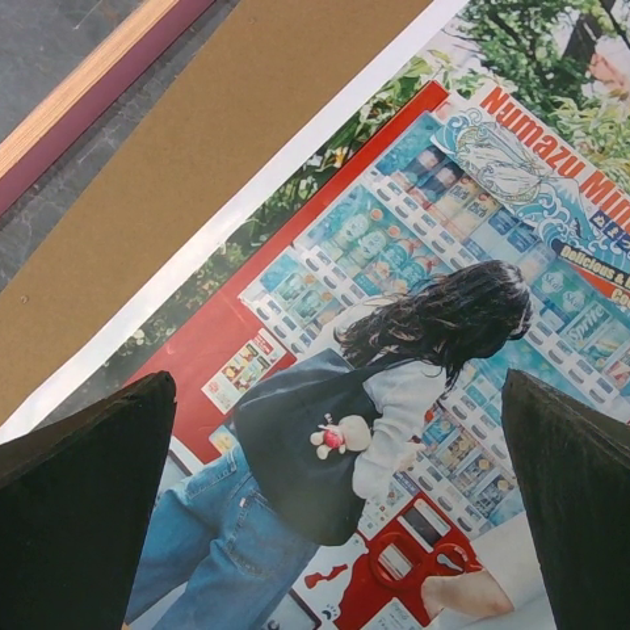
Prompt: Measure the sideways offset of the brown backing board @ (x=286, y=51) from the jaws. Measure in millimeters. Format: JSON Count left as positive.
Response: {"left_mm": 27}

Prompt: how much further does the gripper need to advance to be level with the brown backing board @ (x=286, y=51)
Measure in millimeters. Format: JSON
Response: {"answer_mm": 215}

